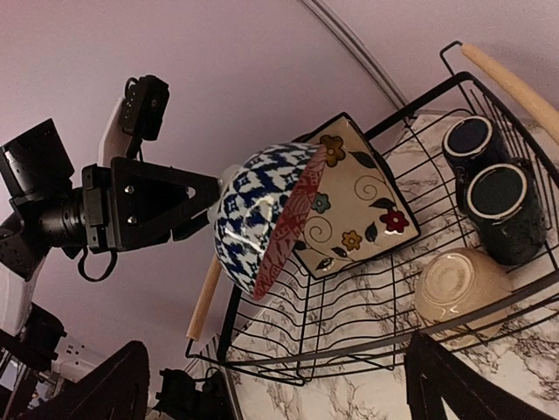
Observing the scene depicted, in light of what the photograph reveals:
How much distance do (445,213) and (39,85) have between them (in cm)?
76.6

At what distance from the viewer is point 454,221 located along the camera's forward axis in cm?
39.0

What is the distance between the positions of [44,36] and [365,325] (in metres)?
0.780

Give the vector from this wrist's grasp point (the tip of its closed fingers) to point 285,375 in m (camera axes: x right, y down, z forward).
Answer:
(0.021, 0.233, 0.364)

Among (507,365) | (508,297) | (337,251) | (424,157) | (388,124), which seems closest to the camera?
(508,297)

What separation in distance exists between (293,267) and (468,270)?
421 mm

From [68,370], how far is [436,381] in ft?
1.712

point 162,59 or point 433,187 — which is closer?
point 433,187

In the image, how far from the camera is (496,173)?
0.838 ft

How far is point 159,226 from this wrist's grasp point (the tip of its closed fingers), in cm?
13.2

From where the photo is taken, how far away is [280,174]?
163 millimetres

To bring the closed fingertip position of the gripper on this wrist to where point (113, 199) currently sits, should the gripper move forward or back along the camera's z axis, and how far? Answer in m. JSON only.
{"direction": "forward", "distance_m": 0.095}

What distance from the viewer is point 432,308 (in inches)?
10.28

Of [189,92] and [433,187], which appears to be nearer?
[433,187]

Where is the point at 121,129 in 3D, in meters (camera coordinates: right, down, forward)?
(-0.126, -0.065, 0.227)

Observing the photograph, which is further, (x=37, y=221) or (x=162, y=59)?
(x=162, y=59)

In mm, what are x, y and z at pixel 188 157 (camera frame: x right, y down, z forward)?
(-163, -97, 566)

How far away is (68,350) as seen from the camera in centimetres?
37.5

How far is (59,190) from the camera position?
0.742ft

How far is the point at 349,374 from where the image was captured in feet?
1.216

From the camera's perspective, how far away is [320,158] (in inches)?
7.43

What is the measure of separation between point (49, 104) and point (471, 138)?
2.309ft

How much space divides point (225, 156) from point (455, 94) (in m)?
0.473

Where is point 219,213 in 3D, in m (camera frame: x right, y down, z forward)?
(-0.032, 0.003, 0.180)

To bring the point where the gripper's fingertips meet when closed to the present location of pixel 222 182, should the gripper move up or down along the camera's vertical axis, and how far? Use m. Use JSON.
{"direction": "up", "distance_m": 0.068}

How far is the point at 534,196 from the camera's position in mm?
215

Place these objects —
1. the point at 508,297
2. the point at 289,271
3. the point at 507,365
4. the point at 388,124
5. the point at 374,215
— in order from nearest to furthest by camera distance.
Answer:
the point at 508,297, the point at 507,365, the point at 388,124, the point at 374,215, the point at 289,271
